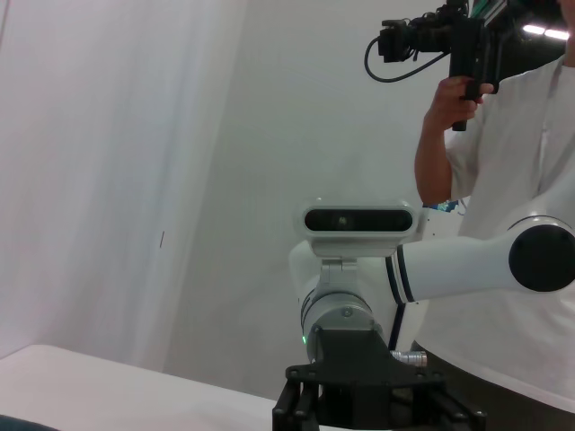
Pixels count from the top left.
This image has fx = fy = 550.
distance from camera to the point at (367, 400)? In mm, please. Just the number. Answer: 332
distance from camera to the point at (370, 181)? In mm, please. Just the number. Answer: 1694
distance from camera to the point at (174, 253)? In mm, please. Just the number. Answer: 1496
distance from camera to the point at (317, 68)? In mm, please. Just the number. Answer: 1683
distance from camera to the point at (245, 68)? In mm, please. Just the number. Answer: 1683
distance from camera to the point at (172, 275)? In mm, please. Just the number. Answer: 1528
